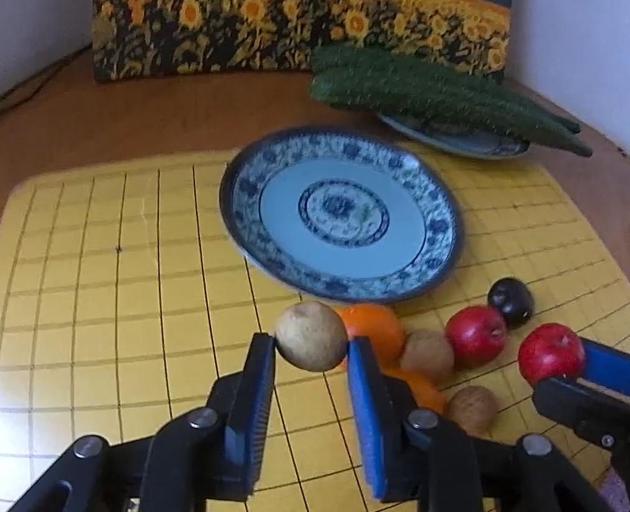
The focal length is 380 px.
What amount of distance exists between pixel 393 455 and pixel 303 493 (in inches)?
3.30

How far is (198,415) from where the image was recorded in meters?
0.078

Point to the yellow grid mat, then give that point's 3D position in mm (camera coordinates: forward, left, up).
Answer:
[76,272], at (177, 130, -9)

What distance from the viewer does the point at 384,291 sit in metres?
0.190

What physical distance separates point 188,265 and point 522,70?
57.0 cm

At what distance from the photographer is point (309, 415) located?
0.506ft

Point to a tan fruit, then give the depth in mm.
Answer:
(311, 335), 114 mm

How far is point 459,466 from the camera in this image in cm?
6.3

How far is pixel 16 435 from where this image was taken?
11.7 cm

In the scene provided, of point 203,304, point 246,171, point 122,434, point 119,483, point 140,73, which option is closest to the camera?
point 119,483

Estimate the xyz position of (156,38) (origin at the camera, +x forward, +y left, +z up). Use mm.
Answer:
(303, 155, 212)

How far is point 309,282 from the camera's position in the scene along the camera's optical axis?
18.6cm

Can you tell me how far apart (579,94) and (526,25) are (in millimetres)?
133

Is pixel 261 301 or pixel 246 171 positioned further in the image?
pixel 246 171

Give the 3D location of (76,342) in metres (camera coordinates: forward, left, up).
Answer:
(0.154, 0.115, -0.042)

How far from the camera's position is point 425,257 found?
0.698ft

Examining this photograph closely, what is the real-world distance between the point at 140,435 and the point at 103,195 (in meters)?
0.152

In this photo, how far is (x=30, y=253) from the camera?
17.7 cm

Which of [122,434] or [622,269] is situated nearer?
[122,434]
